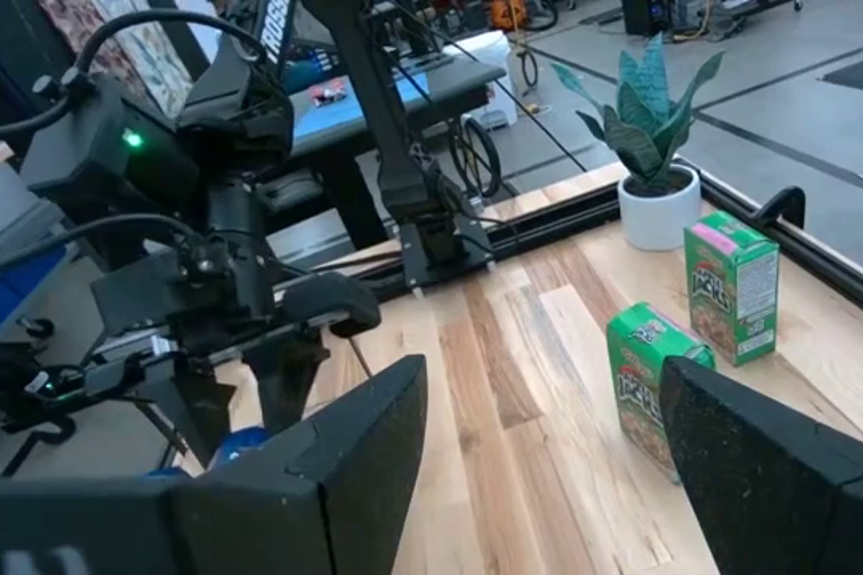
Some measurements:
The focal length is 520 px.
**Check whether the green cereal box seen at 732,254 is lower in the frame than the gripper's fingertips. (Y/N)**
N

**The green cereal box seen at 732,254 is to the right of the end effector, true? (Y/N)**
Y

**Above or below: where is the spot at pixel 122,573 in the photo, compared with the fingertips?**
Below

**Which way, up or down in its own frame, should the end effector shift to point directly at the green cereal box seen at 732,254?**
Down

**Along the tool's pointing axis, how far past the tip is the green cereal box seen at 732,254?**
About 0.305 m

